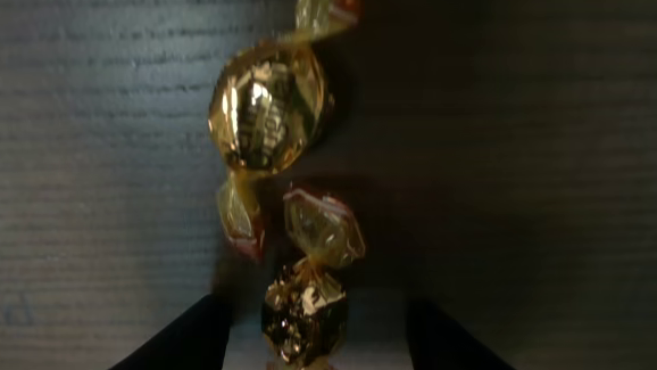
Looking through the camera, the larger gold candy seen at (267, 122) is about 2.5 inches away.
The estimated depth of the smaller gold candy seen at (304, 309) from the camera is 3.1 inches.
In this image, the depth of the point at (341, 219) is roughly 3.0 inches.
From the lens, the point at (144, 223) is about 3.5 inches away.
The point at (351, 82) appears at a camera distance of 3.0 inches.
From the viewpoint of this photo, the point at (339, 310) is 3.2 inches away.
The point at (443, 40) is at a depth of 2.9 inches.
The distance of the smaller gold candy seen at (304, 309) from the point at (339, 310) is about 0.3 inches.
